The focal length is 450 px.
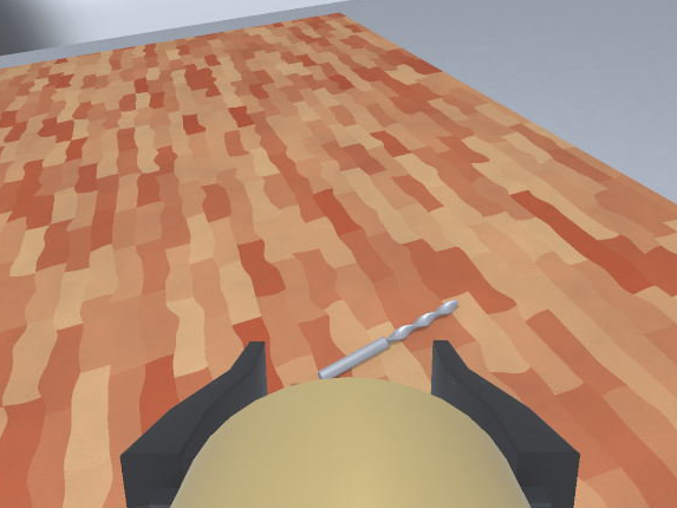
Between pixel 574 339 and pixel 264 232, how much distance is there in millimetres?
180

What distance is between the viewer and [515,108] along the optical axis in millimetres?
2217

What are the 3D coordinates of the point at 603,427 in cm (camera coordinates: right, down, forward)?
(10.0, 6.6, 17.0)

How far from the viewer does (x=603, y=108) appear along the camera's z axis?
84.32 inches

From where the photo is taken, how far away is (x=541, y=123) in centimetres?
206.9

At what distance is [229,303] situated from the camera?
0.778ft

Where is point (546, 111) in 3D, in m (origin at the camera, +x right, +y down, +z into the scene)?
(1.001, -0.685, 2.160)

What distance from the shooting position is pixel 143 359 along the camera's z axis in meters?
0.213

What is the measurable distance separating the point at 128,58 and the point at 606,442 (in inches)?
26.04

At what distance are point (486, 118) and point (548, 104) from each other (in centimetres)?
214.6

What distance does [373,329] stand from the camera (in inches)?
8.50

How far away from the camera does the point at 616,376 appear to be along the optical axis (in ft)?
0.611

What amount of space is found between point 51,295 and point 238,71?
14.26 inches

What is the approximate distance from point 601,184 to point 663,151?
75.53 inches

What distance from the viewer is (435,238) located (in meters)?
0.265

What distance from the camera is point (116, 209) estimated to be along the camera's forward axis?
1.037 ft

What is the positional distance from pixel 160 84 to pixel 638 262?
19.38 inches

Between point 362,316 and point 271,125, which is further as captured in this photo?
point 271,125

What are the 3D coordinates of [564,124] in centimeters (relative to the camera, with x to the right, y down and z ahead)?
(102.8, -58.9, 204.2)
